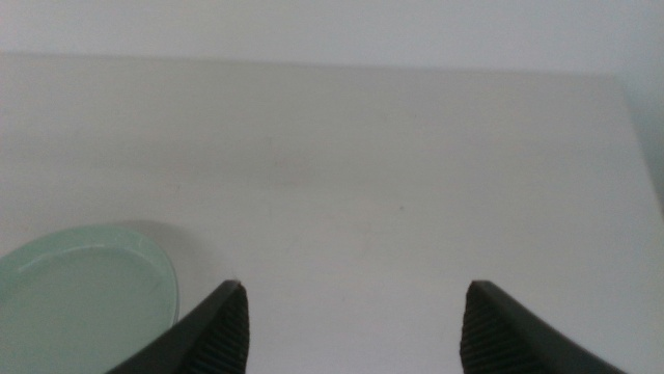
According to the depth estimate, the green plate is 39.9 cm from the camera.
